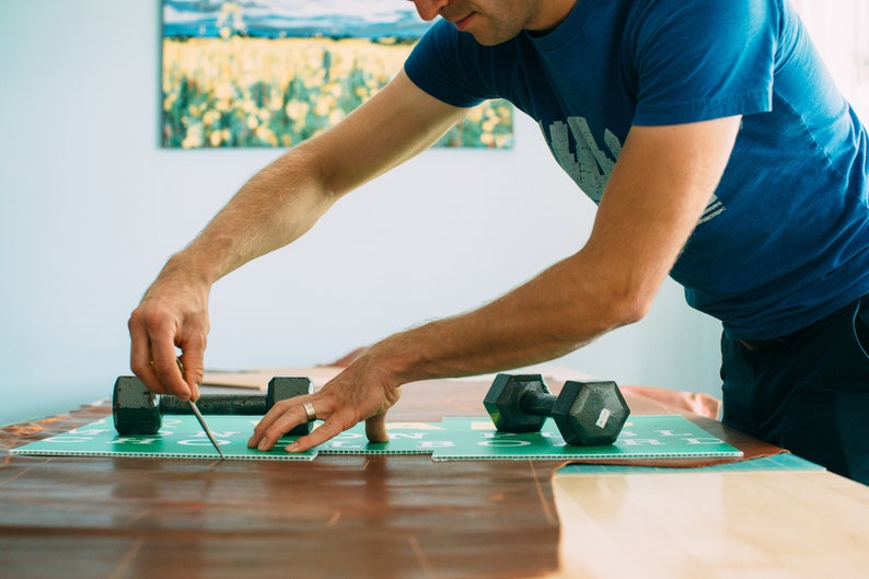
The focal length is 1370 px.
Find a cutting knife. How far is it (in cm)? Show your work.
Location: (201, 417)
Opposite edges: (175, 358), (221, 460)
Apparent size = √((221 − 175)² + (460 − 358)²) = 112 px
Actual size ≈ 11.5 cm
Depth = focal length × actual size / apparent size = 1370 × 11.5 / 112 = 140.7 cm
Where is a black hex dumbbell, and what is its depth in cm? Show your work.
Location: (155, 406)
Opposite edges: (112, 408), (313, 391)
Apparent size = √((313 − 112)² + (408 − 391)²) = 202 px
Actual size ≈ 22.0 cm
Depth = focal length × actual size / apparent size = 1370 × 22.0 / 202 = 149.2 cm
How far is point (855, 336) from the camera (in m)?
1.468
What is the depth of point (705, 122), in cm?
125.8
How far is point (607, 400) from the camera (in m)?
1.388
